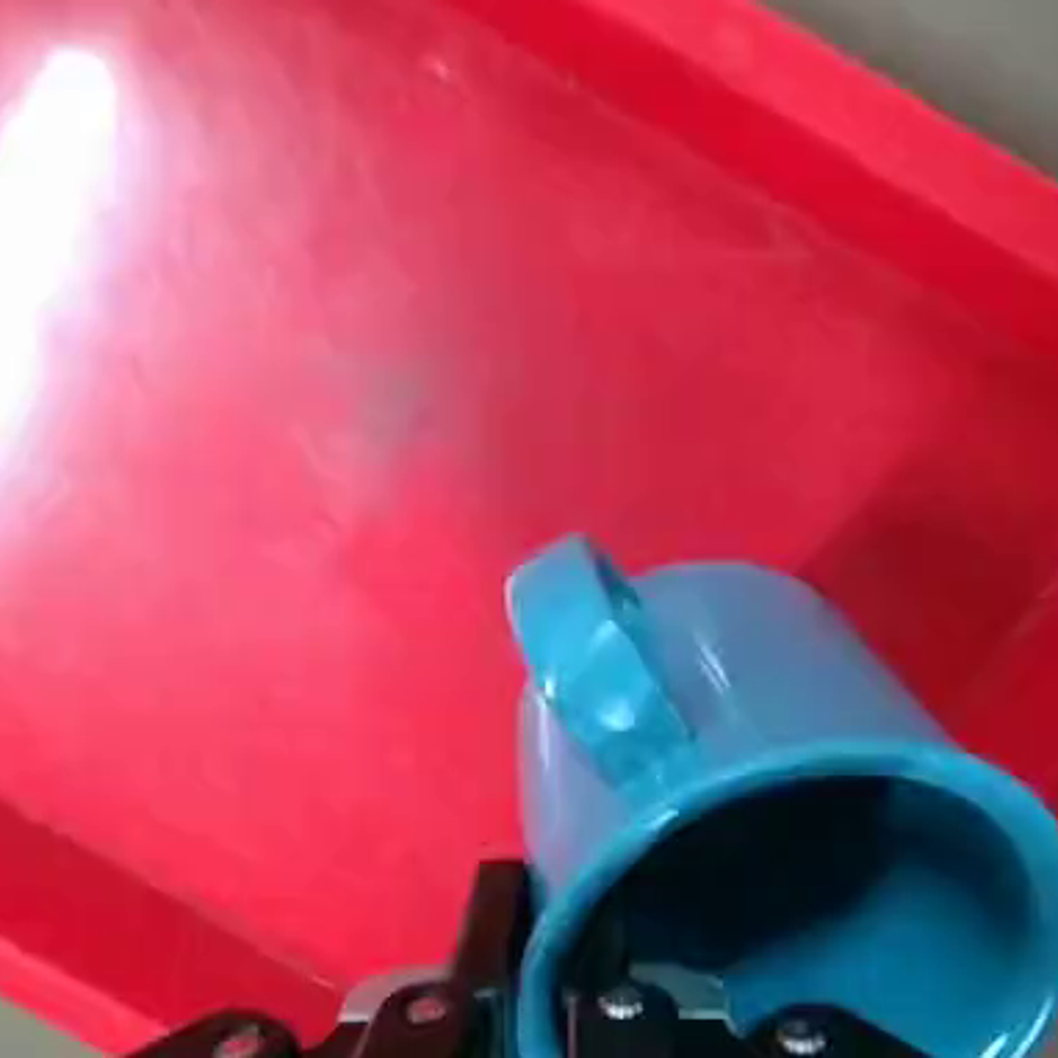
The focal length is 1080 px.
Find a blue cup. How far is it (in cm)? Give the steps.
Pixel: (738, 787)
Edges: (524, 833), (1053, 819)
Size in the image = √((1053 - 524)² + (833 - 819)²) = 529 px
True size ≈ 6.7 cm
Distance from the camera = focal length · true size / size in the image = 1080 · 6.7 / 529 = 13.7 cm
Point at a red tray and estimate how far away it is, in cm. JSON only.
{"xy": [264, 261], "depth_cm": 23.0}
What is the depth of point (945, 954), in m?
0.159
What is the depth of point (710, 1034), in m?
0.109
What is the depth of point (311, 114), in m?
0.222
